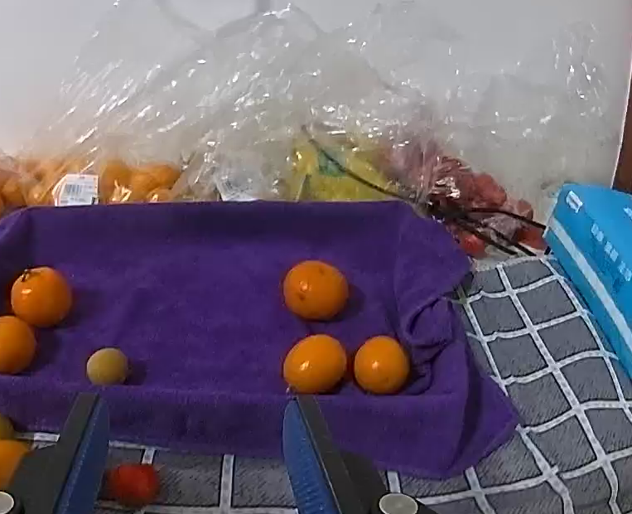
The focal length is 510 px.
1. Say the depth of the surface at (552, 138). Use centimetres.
47.8 cm
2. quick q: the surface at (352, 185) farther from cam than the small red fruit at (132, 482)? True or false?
True
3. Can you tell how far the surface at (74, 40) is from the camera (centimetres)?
46.0 cm
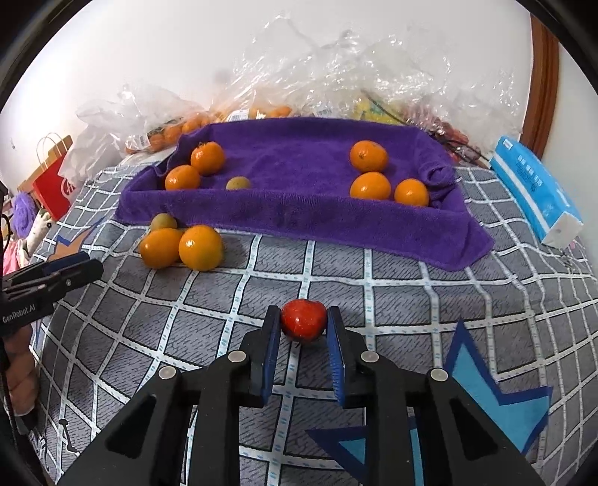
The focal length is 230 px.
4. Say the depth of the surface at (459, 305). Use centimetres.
12.4 cm
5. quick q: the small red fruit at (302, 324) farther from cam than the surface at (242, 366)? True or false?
True
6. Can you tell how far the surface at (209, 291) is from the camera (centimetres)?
15.1 cm
